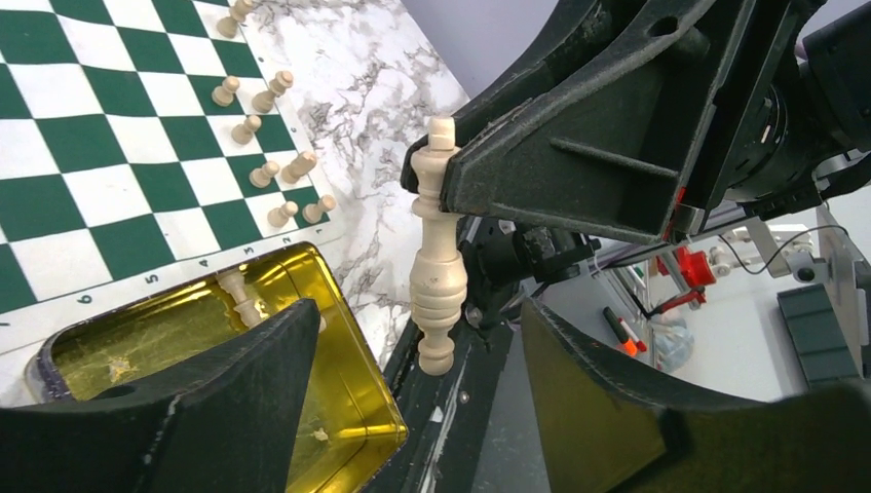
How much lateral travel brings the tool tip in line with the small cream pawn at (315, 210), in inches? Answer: 4.0 left
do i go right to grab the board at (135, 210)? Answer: no
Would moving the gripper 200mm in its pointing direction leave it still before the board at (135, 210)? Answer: no
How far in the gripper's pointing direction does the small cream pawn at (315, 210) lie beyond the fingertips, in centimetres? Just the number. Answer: 20.2
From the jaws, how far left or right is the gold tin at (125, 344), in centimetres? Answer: 18.1 left
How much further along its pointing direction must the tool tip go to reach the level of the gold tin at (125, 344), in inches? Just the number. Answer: 1.9
